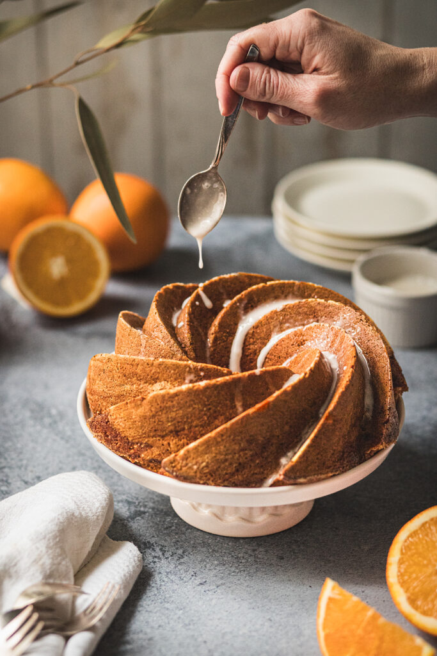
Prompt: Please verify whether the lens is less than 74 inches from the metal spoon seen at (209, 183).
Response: yep

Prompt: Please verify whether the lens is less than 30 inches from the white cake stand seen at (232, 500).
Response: yep

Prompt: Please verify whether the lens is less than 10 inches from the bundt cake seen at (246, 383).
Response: nope

